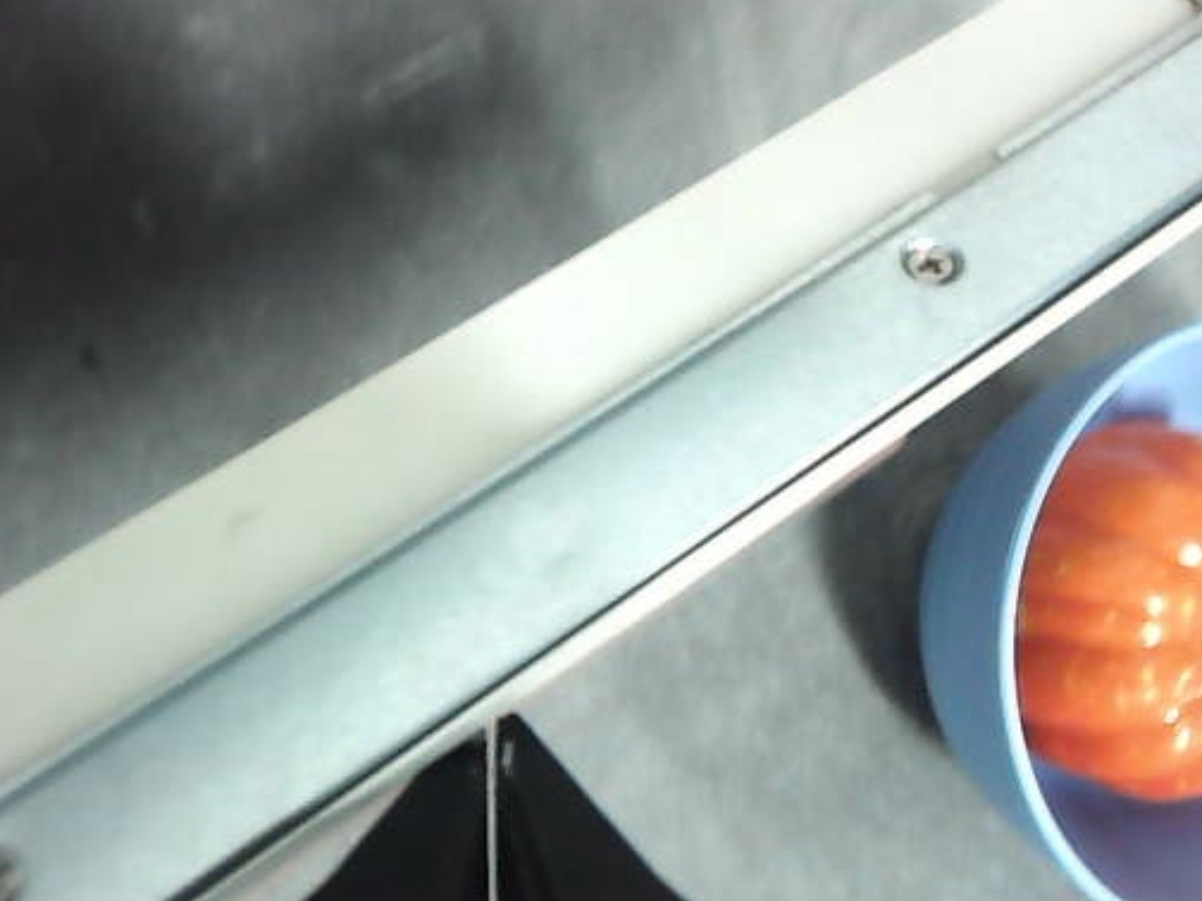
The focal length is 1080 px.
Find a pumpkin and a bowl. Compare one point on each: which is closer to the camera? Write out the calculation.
Pumpkin: at (1129, 585), depth ≈ 22.4 cm
Bowl: at (1155, 864), depth ≈ 25.4 cm
Depths: 22.4 < 25.4
Closer to the camera: pumpkin
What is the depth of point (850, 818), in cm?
27.1
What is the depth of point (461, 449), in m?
0.182
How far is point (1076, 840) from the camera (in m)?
0.255
